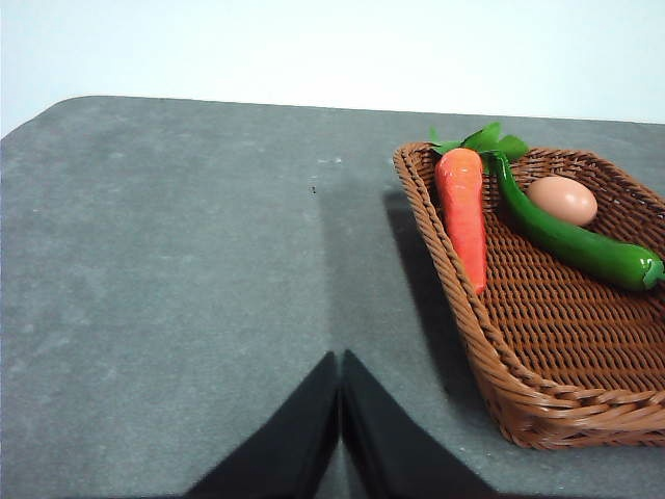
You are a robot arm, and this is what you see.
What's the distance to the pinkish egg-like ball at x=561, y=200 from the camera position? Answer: About 39.5 centimeters
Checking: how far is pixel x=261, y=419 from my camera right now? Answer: About 25.0 centimeters
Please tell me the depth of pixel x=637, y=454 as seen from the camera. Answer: About 24.5 centimeters
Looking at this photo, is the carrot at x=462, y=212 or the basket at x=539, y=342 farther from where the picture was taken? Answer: The carrot
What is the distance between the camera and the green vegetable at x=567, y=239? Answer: About 36.0 centimeters
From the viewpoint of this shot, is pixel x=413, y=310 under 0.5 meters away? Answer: Yes
